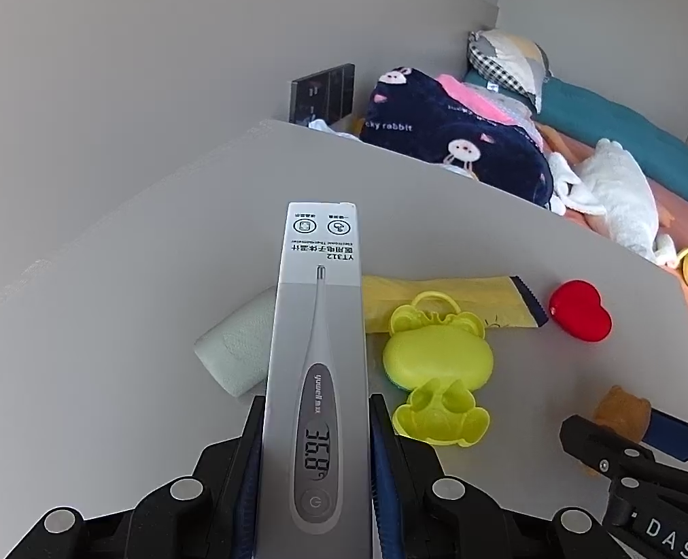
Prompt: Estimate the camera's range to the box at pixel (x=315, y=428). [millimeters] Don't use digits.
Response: One hundred millimetres.

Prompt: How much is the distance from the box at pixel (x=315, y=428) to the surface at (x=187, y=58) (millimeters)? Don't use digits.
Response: Three hundred thirty-one millimetres.

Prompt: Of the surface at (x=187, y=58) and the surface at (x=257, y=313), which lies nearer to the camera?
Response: The surface at (x=257, y=313).

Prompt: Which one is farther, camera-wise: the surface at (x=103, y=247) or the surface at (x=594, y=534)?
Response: The surface at (x=103, y=247).

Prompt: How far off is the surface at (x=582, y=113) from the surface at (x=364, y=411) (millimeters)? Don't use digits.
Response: One thousand nine hundred forty-three millimetres.

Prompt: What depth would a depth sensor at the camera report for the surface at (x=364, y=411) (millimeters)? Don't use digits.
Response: One hundred five millimetres.

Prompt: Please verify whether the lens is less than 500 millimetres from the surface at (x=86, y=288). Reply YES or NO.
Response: YES.

